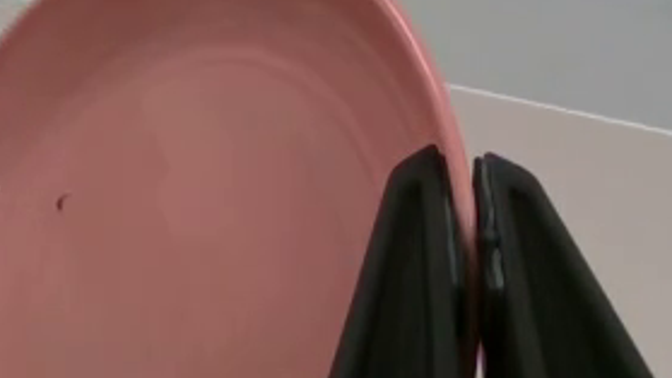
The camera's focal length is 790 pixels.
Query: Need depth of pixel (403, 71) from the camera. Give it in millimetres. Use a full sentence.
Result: From the lens, pixel (403, 71) is about 131 millimetres away.
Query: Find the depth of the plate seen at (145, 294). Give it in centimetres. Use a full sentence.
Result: The range from the camera to the plate seen at (145, 294) is 17.3 centimetres.
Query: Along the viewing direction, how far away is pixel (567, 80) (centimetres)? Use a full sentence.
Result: From the viewpoint of this photo, pixel (567, 80) is 91.1 centimetres away.
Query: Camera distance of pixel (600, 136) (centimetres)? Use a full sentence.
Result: From the viewpoint of this photo, pixel (600, 136) is 82.5 centimetres away.
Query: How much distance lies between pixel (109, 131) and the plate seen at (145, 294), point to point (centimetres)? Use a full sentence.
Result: The vector from pixel (109, 131) to the plate seen at (145, 294) has a length of 4.0 centimetres.
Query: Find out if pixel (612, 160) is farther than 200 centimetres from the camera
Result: no
